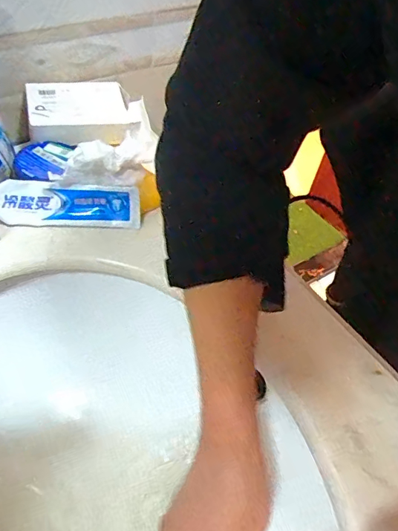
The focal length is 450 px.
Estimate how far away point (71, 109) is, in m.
0.495
